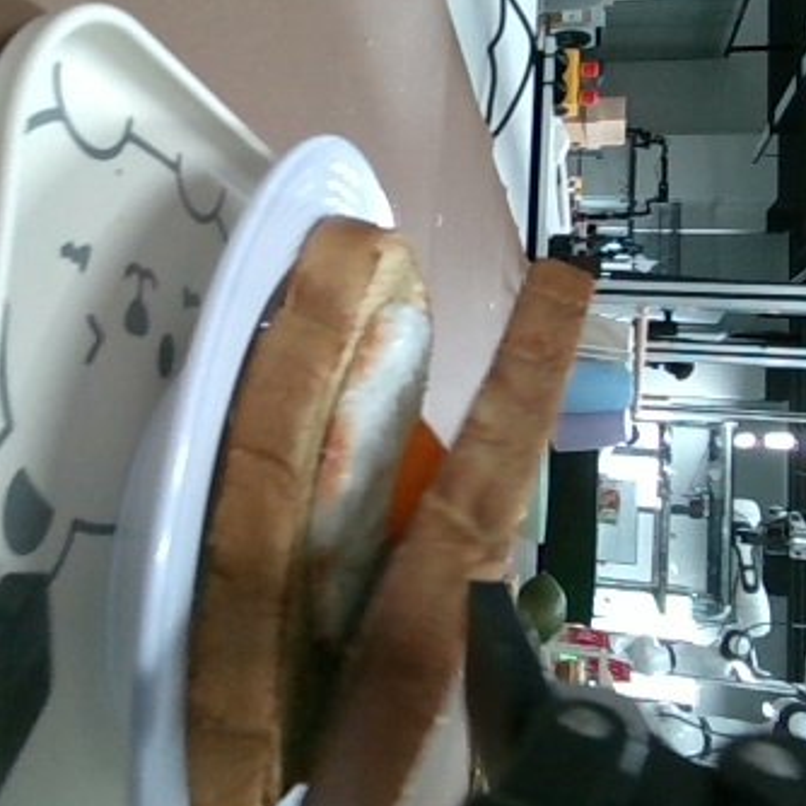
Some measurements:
**Question:** sideways + vertical offset from gripper axis to the plate @ <215, 312>
**Answer:** 1 centimeter to the left, 6 centimeters up.

**Question:** distance from camera to the plate @ <215, 312>?
**Answer:** 16 centimeters.

